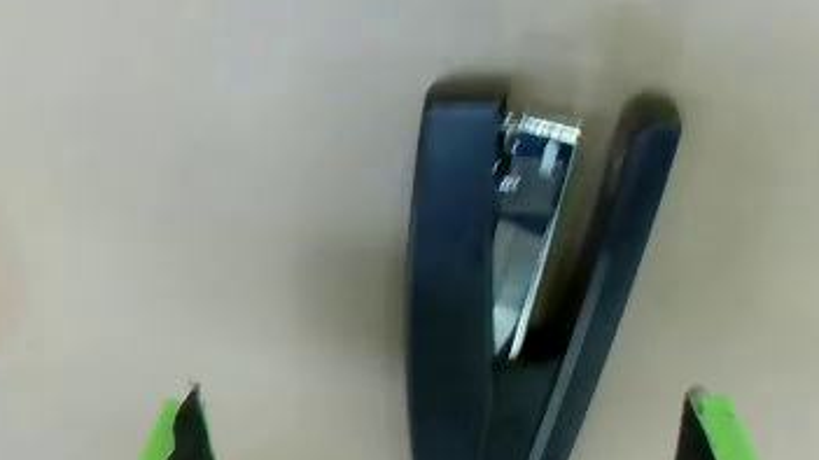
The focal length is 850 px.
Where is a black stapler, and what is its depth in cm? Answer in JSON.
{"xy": [507, 353], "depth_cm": 19.8}
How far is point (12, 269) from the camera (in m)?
0.23
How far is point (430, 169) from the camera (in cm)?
18.3
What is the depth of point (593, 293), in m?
0.19
